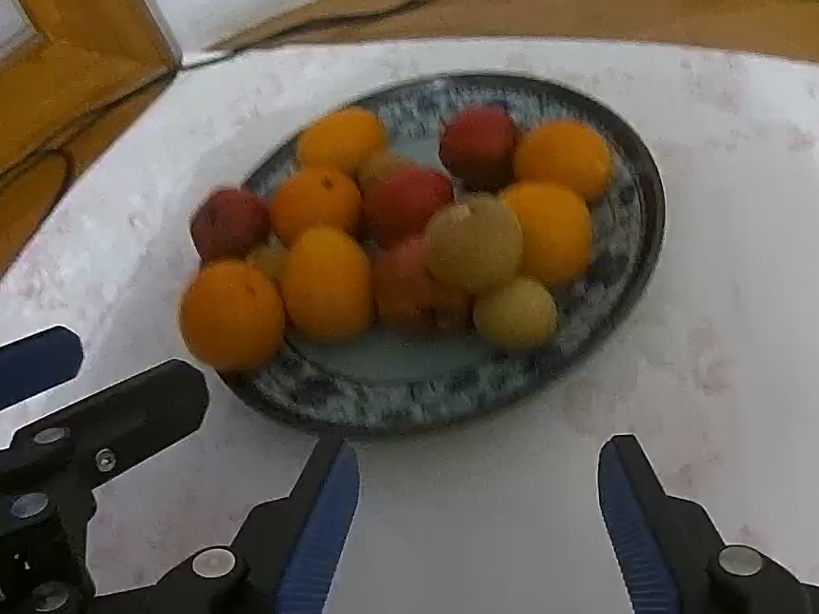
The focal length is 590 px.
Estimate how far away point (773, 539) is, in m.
0.134
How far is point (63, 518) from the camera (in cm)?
7.4
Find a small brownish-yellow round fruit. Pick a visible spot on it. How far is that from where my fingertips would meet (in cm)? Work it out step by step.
Where the fingertips would meet: pixel (485, 460), depth ≈ 12.9 cm
Small brownish-yellow round fruit: pixel (514, 318), depth ≈ 16.8 cm
Ahead = object depth - fingertip depth = 16.8 - 12.9 = 3.9 cm
Right of the fingertips ≈ 0.9 cm
Down from the fingertips ≈ -3.1 cm
Straight-line distance = √(ahead² + right² + down²) = √(3.9² + 0.9² + (-3.1)²) = 5.1 cm
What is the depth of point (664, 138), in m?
0.234
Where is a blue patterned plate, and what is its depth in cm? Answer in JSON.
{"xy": [387, 383], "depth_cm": 18.2}
